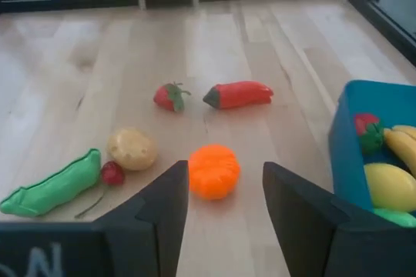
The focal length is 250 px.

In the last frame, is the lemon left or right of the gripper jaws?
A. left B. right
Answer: B
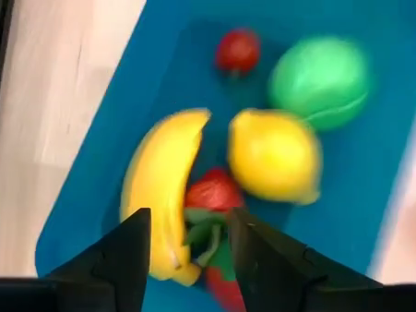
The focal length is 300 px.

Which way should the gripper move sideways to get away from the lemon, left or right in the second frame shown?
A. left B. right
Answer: A
